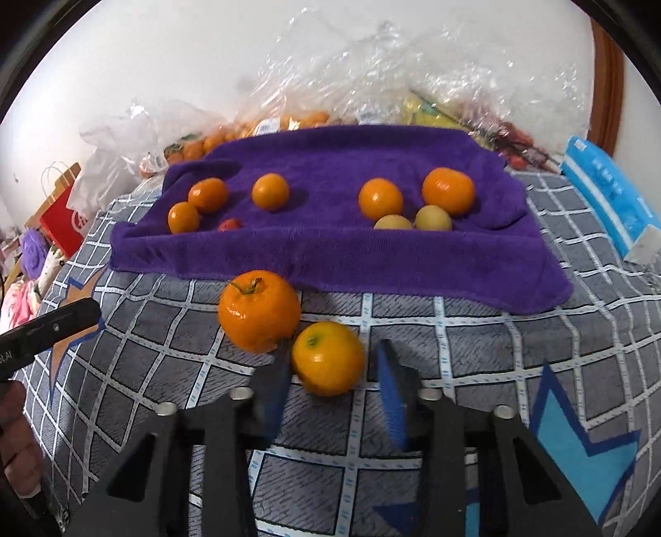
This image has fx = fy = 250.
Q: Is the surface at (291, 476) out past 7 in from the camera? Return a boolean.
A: false
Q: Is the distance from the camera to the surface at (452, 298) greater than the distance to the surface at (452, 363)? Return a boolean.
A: true
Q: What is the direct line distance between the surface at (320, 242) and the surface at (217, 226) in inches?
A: about 5.1 in
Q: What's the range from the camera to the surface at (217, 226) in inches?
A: about 8.3 in
